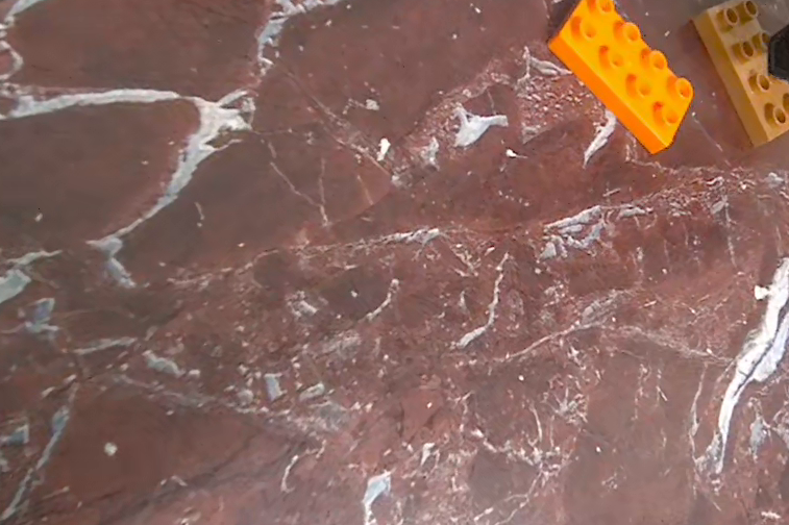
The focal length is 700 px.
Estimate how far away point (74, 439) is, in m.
0.180
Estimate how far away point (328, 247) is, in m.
0.224
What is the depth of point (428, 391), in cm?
22.6
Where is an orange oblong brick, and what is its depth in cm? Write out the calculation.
Pixel: (599, 47)
Opposite edges: (570, 13), (679, 126)
Span in the image = sqrt((679 - 570)^2 + (126 - 13)^2) = 157 px
Real span: about 6.3 cm
Depth = focal length * real span / span in the image = 700 * 6.3 / 157 = 28.1 cm
